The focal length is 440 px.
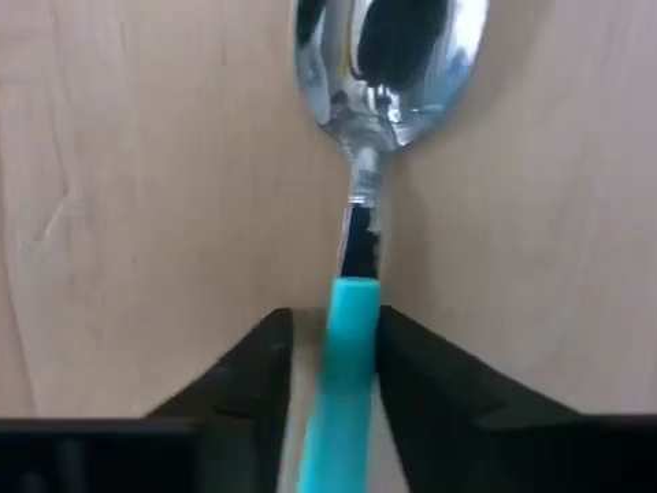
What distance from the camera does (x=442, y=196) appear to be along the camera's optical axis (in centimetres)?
10.9

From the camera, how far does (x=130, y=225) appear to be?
0.323ft

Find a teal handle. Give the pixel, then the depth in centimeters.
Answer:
(351, 343), 9.4 centimeters

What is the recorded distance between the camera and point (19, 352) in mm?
100

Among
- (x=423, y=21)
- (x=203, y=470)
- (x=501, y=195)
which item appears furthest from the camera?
(x=501, y=195)

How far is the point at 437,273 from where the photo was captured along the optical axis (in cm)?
11.3

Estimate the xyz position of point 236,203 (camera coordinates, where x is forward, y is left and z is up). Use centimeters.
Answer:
(10.1, 2.1, 1.0)

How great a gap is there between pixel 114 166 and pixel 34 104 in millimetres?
20

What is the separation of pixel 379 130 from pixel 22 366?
100 mm

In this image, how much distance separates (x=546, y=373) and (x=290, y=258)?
7.8cm

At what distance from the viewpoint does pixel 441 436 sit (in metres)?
0.07

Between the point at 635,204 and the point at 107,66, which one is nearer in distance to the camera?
the point at 107,66

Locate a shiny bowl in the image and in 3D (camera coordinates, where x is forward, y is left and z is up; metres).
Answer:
(392, 62), at (0.089, -0.012, 0.037)

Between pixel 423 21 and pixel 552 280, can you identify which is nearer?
pixel 423 21

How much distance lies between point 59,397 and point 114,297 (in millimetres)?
30

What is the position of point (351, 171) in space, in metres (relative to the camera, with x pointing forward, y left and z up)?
(0.104, -0.005, 0.017)

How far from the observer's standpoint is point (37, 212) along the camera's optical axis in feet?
0.31

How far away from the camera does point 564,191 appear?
0.375 feet

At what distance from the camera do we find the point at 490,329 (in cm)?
11.9
